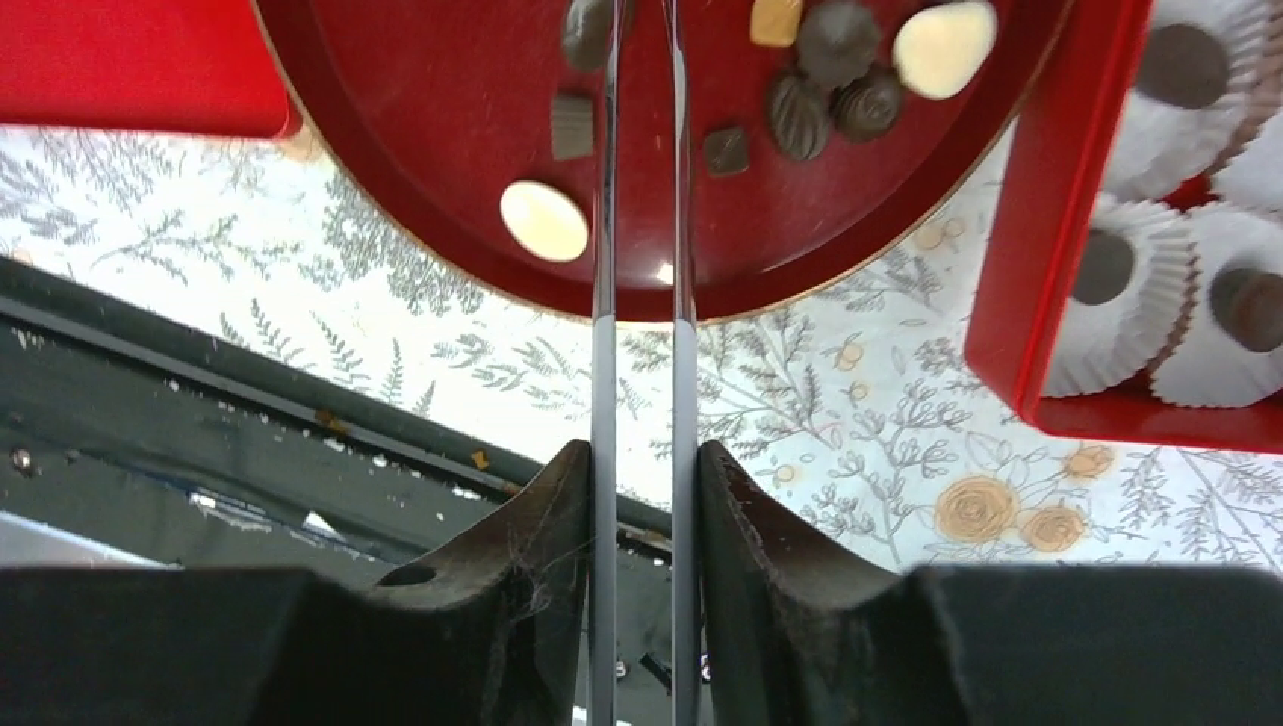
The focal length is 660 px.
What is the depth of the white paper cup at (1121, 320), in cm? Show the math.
Physical size: about 7.8 cm
Endpoints: (1102, 389), (1156, 203)
Apparent size = sqrt((1156 - 1102)^2 + (389 - 203)^2) = 194 px
Depth = focal length * physical size / apparent size = 660 * 7.8 / 194 = 26.5 cm
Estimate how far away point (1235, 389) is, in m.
0.276
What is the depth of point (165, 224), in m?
0.308
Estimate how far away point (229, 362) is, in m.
0.345
